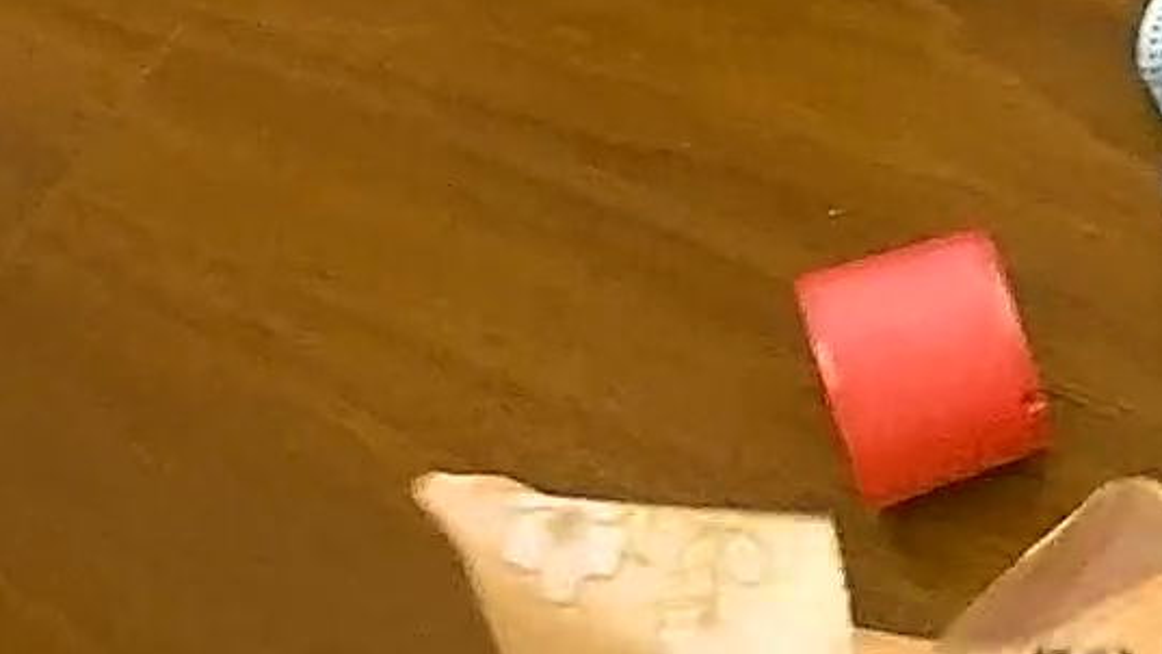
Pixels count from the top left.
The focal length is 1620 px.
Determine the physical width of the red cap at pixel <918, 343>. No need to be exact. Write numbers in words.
Twenty-seven millimetres.
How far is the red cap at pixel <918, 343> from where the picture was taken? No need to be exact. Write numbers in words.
Two hundred thirteen millimetres.
